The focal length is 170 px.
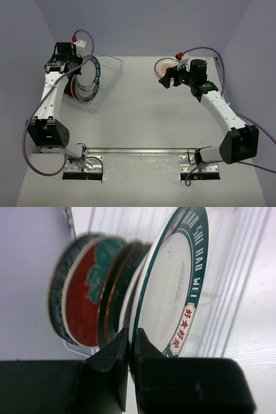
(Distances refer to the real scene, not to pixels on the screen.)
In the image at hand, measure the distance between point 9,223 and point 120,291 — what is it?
0.321 metres

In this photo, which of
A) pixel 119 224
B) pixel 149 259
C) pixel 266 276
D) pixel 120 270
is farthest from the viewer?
pixel 119 224

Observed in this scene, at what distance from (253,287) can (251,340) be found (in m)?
0.114

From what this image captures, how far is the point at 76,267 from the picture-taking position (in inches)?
9.41

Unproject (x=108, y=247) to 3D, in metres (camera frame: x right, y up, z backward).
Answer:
(-0.054, 0.113, -0.292)

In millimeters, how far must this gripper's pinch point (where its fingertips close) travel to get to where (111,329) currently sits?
89

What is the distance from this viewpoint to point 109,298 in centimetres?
21.8

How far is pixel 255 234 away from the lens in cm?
35.2

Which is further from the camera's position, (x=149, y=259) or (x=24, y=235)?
(x=24, y=235)

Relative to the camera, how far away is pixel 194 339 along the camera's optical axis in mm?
396

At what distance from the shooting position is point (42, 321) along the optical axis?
0.385m

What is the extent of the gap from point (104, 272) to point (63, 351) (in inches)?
9.73

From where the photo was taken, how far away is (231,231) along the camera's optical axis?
36.4 cm

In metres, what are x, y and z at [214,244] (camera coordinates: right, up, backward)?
(0.168, 0.152, -0.374)

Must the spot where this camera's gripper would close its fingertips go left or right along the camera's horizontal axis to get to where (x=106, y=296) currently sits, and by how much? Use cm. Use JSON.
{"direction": "left", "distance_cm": 3.7}

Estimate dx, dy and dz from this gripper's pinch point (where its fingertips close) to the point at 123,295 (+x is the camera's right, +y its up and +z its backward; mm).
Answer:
(-15, 39, -74)

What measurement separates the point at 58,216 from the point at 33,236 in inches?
5.58

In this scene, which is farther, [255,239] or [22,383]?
[255,239]

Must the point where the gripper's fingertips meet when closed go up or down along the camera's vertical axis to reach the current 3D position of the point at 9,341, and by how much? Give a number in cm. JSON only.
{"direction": "down", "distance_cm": 3.7}

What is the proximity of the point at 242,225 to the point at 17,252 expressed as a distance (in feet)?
1.594

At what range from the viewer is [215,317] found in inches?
14.99

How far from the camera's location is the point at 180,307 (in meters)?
0.246

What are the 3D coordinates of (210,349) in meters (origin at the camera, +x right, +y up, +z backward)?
(0.165, -0.086, -0.387)

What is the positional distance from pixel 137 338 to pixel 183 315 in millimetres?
155

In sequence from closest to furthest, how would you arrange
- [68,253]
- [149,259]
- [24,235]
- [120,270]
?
[149,259] → [120,270] → [68,253] → [24,235]

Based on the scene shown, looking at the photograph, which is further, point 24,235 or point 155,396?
point 24,235

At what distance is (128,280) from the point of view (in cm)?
22.4
